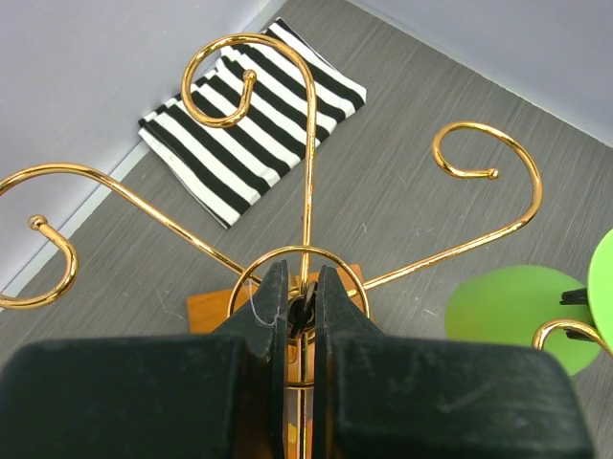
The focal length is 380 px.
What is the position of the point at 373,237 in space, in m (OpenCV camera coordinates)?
(0.088, 0.009, 0.499)

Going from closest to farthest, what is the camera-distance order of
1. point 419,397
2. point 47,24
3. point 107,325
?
point 419,397, point 47,24, point 107,325

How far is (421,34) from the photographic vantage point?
2.015 ft

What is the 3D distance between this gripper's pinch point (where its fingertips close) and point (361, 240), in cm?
35.5

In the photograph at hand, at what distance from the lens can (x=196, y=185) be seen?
1.621 feet

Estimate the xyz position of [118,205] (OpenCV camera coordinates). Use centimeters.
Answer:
(-24.7, -3.4, 48.9)

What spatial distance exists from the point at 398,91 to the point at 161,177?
37.2 centimetres

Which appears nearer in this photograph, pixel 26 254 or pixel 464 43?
pixel 26 254

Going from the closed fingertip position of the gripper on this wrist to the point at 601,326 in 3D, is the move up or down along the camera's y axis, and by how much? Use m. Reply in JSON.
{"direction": "down", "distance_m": 0.019}

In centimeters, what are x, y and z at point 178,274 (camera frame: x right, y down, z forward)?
(-16.0, 5.5, 46.7)

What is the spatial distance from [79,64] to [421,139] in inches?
17.29

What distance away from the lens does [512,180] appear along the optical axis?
53.9cm

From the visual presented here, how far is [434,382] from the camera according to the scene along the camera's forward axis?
32 millimetres

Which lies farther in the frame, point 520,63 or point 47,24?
point 520,63

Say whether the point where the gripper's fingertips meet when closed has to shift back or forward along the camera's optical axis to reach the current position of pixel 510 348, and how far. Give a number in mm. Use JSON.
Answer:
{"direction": "back", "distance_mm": 115}

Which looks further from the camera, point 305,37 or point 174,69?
point 305,37

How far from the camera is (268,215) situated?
49.8 centimetres

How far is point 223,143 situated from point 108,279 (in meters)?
0.230

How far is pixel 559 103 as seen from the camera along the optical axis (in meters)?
0.594

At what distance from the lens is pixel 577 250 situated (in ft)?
1.680

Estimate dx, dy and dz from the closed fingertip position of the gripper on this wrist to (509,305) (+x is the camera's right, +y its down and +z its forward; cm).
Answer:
(12.9, 3.0, 8.4)

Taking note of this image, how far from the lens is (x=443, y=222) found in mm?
512

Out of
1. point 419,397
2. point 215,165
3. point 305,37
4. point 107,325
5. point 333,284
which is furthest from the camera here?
point 305,37

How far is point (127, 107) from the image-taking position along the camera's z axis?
48.2cm

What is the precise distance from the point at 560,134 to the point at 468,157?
0.524 feet

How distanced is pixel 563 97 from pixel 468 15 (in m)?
0.200

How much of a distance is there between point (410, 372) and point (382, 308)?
1.492ft
